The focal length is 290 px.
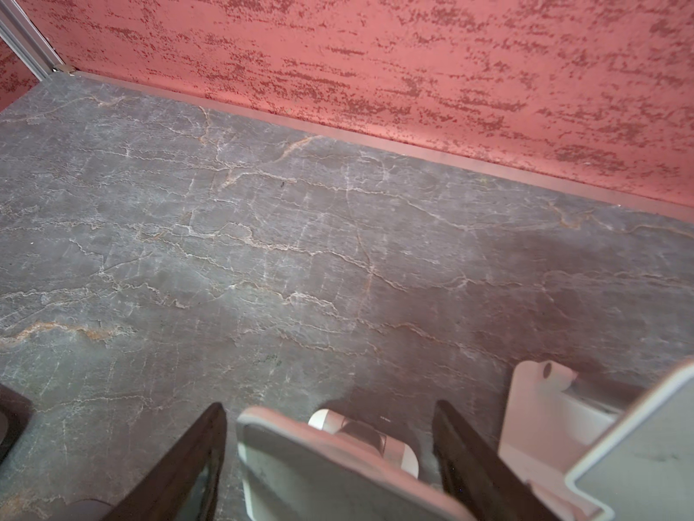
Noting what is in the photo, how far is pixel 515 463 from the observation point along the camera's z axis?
176mm

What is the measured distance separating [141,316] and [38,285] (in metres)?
0.110

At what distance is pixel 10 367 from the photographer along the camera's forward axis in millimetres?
205

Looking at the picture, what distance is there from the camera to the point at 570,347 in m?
0.205

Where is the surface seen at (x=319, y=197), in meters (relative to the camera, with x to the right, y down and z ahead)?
(-0.027, -0.055, 0.270)

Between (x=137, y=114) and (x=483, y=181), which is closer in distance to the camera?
(x=483, y=181)

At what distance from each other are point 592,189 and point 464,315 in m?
0.165

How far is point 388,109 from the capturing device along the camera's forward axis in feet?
0.973

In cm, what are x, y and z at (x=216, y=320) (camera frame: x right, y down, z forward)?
(-10.1, 4.3, 21.9)

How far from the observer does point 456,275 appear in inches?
9.09

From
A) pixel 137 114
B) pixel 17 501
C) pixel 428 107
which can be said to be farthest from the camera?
pixel 137 114

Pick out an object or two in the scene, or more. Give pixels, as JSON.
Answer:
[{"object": "white stand", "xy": [318, 464]}]

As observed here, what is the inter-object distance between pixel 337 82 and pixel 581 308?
0.273 meters

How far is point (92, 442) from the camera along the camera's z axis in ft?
0.599

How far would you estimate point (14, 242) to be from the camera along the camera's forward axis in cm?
25.8

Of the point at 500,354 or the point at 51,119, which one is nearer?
the point at 500,354

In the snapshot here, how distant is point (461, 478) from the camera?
0.078 meters

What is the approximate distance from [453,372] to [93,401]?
0.248 meters
